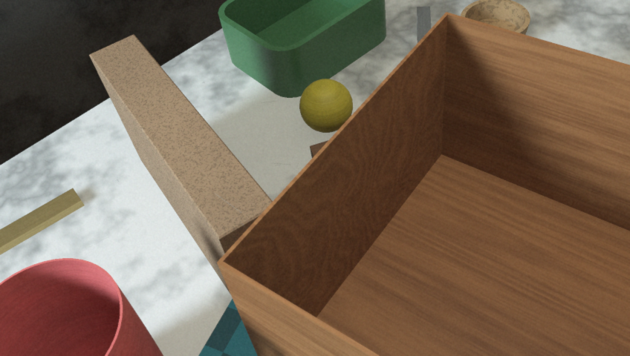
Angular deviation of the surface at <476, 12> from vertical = 9°
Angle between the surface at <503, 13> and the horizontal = 80°
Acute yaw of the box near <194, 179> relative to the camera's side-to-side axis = 57°
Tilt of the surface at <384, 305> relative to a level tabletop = 0°
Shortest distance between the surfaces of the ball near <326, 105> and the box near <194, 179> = 8.1 centimeters
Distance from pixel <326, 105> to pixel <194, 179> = 15.4 centimeters
